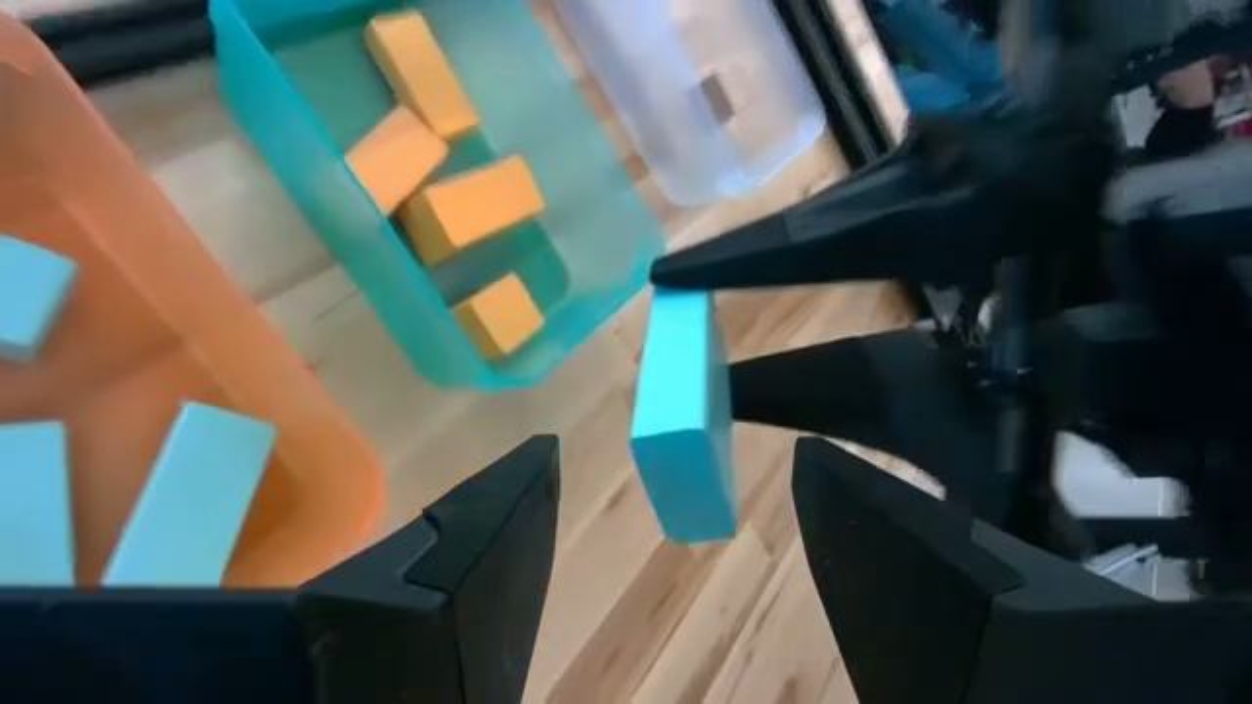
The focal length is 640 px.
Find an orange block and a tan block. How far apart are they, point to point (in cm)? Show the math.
Orange block: pixel (398, 155), depth ≈ 29.0 cm
Tan block: pixel (497, 313), depth ≈ 29.4 cm
Offset in the image plane ≈ 8.5 cm
Depth offset = 29.4 − 29.0 = 0.4 cm
Straight-line distance = √(offset in the image plane² + depth offset²) = √(8.5² + 0.4²) = 8.5 cm
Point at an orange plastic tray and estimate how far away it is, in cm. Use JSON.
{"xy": [163, 341], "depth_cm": 23.3}
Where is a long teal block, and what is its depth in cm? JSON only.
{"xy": [679, 429], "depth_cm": 11.3}
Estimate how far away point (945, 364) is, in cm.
17.2
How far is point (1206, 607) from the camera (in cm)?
4.0
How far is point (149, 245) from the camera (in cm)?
21.7
